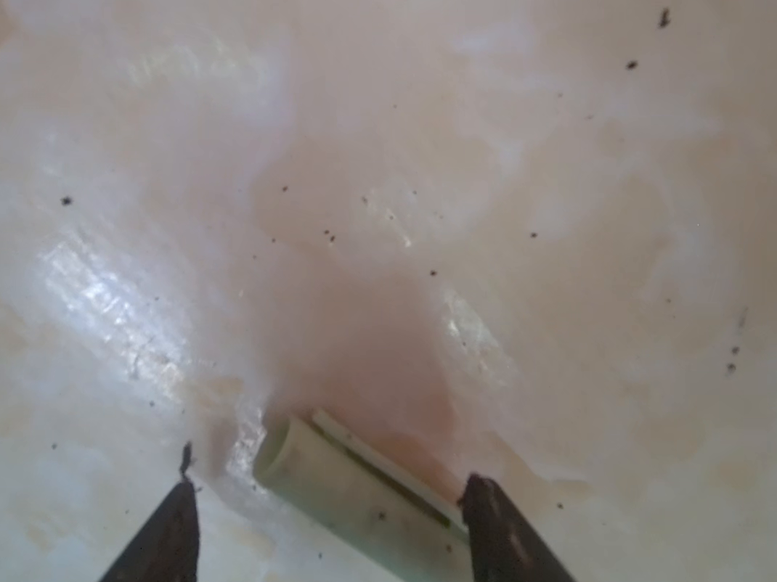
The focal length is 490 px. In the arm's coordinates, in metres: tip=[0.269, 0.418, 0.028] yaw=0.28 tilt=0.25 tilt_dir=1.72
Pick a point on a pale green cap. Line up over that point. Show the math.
Pale green cap: pixel (346, 493)
Going straight down, the gripper lands at: (326, 494)
Gap right in the image ≈ 0.004 m
Gap up in the image ≈ -0.001 m
Image right, in the arm's axes = (cos(yaw), sin(yaw)) = (cos(0.28), sin(0.28)) = (0.961, 0.276)
Image up, in the arm's axes = (-sin(yaw), cos(yaw)) = (-0.276, 0.961)
Move = gap right × image right + gap up × image up = 0.004 × (0.961, 0.276) + (-0.001) × (-0.276, 0.961) = (0.004, 0.000) m
Goal = tip + move = (0.269, 0.418) + (0.004, 0.000) = (0.273, 0.418) m
Length of the move = √(0.004² + 0.000²) = 0.004 m
Lined up before the move (within 0.02 m)? 0.004 < 0.02, so yes
